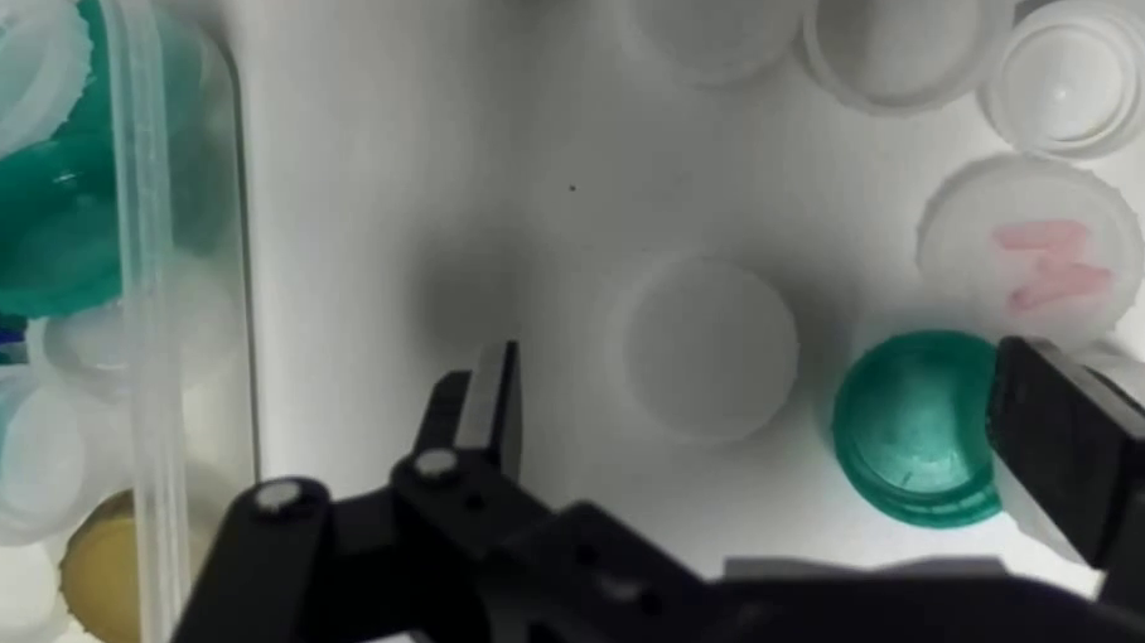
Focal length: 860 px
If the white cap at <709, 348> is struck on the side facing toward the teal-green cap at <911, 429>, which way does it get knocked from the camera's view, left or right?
left
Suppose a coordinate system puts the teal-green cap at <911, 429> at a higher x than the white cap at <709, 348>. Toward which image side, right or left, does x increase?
right
